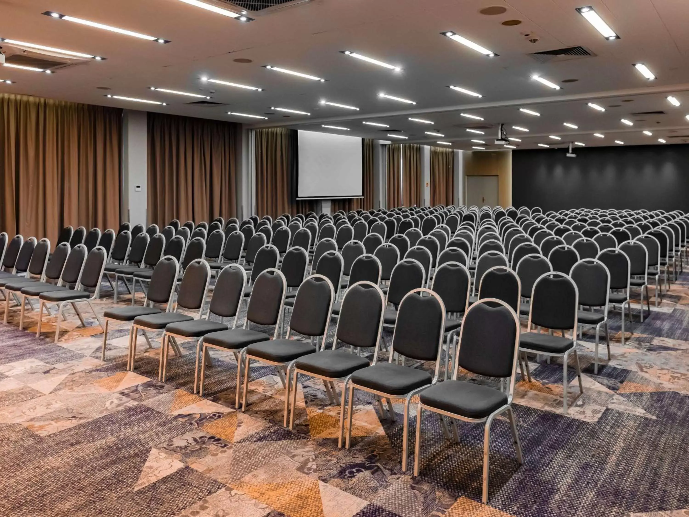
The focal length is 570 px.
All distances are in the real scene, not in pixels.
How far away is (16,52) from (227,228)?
4923 mm

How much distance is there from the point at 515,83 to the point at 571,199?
62.6ft

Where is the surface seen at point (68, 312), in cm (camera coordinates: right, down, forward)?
(-379, 74, 785)

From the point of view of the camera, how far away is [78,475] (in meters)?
3.35

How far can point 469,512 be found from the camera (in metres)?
2.96

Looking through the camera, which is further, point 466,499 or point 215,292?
point 215,292

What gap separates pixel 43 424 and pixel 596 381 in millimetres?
4453

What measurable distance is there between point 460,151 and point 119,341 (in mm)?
25983

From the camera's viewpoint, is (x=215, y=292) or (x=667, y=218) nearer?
(x=215, y=292)

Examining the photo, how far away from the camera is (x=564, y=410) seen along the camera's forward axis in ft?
14.1

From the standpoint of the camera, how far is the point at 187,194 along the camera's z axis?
51.4 ft

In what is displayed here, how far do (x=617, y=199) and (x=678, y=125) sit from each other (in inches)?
374

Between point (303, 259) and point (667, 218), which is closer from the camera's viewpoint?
point (303, 259)

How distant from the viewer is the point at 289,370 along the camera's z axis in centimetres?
409

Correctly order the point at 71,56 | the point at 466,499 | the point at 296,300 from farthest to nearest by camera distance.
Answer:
the point at 71,56, the point at 296,300, the point at 466,499

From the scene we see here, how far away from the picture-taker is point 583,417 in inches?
166

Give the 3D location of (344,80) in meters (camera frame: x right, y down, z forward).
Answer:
(0.01, -3.18, 10.27)

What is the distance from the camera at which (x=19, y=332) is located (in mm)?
6777

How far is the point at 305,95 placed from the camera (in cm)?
1192

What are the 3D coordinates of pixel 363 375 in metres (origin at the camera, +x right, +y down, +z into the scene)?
(0.12, 0.74, 3.63)

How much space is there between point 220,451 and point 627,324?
555 centimetres

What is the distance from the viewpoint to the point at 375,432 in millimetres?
3984

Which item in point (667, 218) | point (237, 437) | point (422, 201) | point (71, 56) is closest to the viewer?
point (237, 437)
